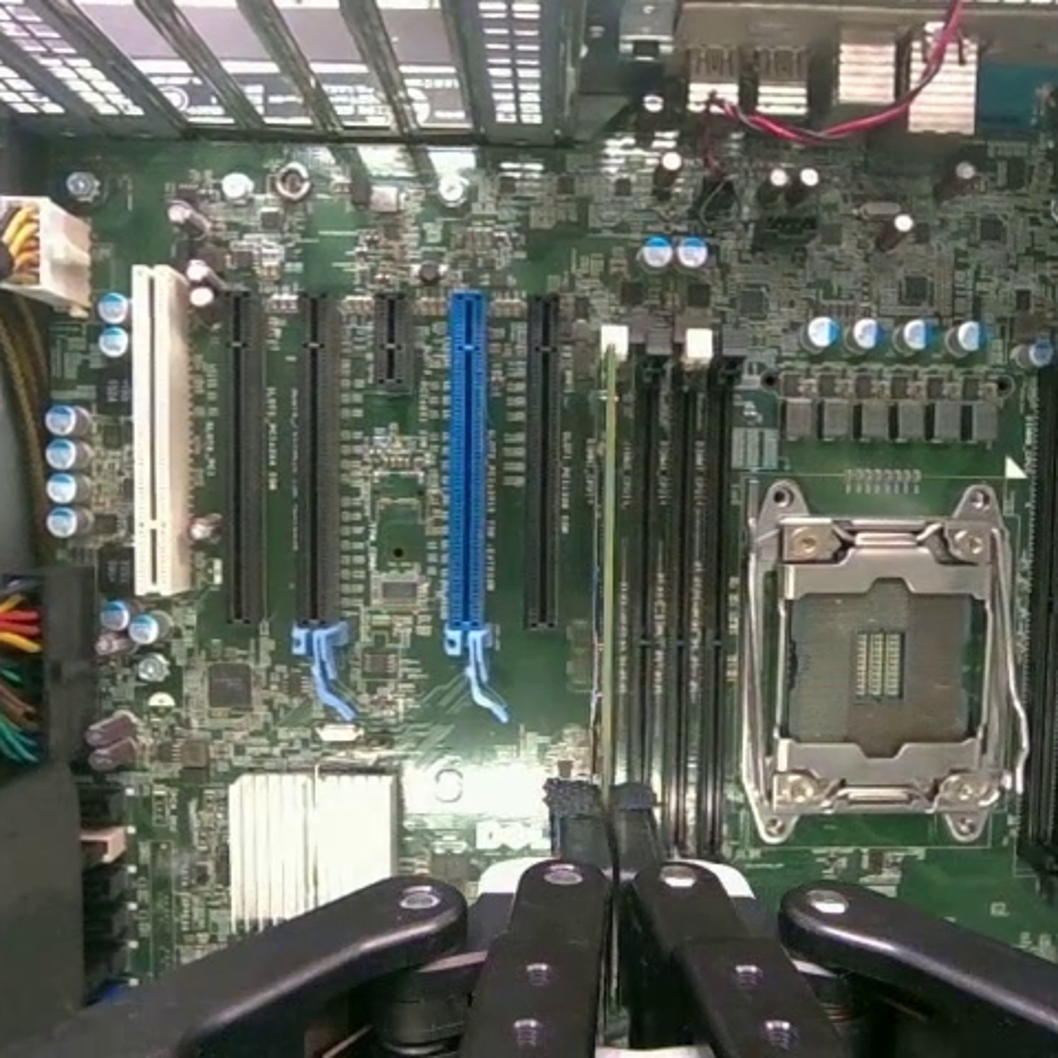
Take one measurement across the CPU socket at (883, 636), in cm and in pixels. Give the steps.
True size ≈ 8.3 cm
Opposite edges: (883, 519), (883, 812)
Size in pixels = 812 − 519 = 293 px
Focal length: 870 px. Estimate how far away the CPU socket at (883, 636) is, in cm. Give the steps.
Depth = focal length × true size / size in pixels = 870 × 8.3 / 293 = 24.6 cm
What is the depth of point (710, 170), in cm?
22.1
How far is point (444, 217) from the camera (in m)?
0.237
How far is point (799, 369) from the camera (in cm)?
24.2
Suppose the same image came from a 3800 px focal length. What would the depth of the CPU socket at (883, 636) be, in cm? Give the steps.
Depth = focal length × true size / size in pixels = 3800 × 8.3 / 293 = 107.6 cm
